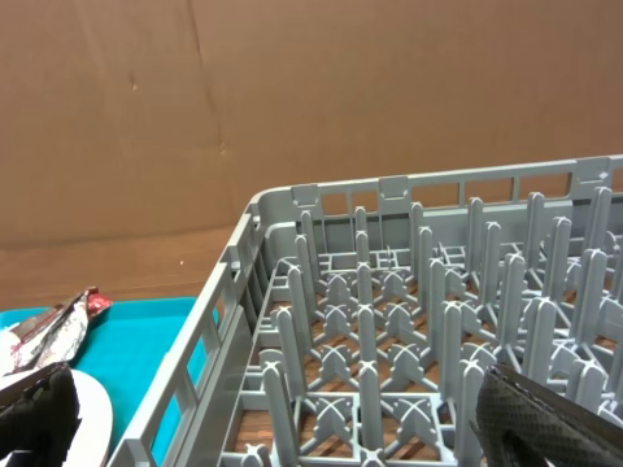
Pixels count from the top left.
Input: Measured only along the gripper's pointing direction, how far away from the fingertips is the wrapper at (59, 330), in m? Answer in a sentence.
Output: The approach-axis offset between the TCP and the wrapper at (59, 330) is 0.254 metres.
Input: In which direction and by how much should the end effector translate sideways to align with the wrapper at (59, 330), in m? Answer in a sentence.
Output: Lining my fingers up with the wrapper at (59, 330) takes a sideways move of 0.210 metres left.
